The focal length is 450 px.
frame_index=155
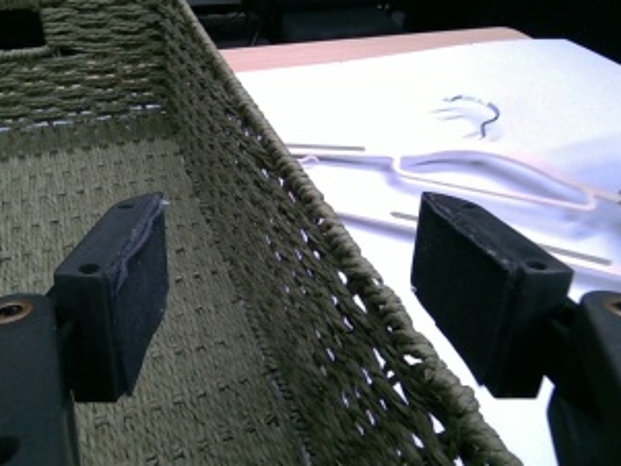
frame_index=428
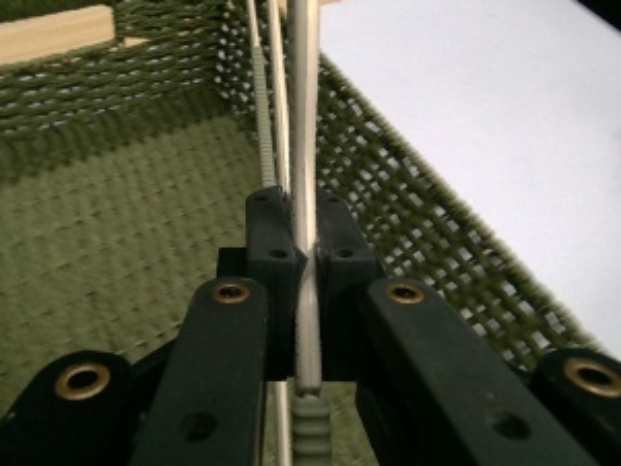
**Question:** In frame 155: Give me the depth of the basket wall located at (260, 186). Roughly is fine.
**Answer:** About 206 mm.

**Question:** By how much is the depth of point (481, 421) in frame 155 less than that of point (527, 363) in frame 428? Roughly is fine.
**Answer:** 135 mm.

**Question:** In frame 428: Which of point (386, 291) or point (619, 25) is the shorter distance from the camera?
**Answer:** Point (386, 291).

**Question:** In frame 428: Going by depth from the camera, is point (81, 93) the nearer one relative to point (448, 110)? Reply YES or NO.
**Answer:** YES.

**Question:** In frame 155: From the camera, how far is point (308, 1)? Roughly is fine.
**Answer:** About 1236 mm.

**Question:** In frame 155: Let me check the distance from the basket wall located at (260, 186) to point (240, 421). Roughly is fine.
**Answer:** About 114 mm.

